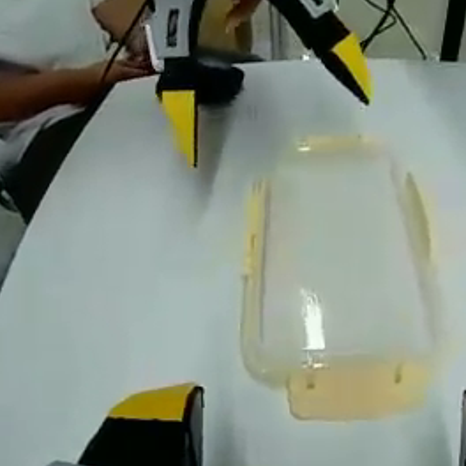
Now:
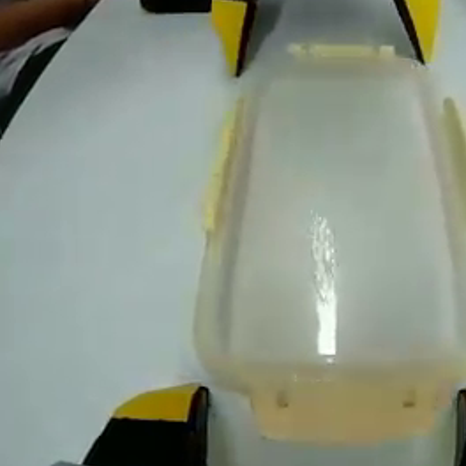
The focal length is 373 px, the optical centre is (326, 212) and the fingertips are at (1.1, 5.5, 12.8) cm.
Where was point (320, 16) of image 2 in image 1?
[301, 107]
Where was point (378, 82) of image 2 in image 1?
[355, 161]
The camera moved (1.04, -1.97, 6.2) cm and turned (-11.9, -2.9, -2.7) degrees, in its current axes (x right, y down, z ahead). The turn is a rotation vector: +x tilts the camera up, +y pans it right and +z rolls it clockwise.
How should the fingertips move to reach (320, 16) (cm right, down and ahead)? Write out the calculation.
In image 1: (301, 107)
Lens distortion: too large to triangulate
Depth by eye ≈ 25.3 cm
Right of the camera ≈ -0.4 cm
Down from the camera ≈ -14.8 cm
Offset = (right, down, depth) − fingertips = (-0.4, -14.8, 25.3) − (1.1, 5.5, 12.8) = (-1.5, -20.3, 12.5) cm
If I closed now, would that point be between the fingertips? no
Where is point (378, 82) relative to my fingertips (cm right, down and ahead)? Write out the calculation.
In image 1: (355, 161)
Lens distortion: small
With the camera's turn undone = (355, 161) rotated by (11.9, 2.9, 2.7) degrees = (381, 80)
Disparity in x = 381 − 378 = 3 px, too small to triangulate
Depth by eye ≈ 20.9 cm
Right of the camera ≈ 3.1 cm
Down from the camera ≈ -7.7 cm
Offset = (right, down, depth) − fingertips = (3.1, -7.7, 20.9) − (1.1, 5.5, 12.8) = (2.0, -13.2, 8.1) cm
If I closed now, would that point be between the fingertips? no
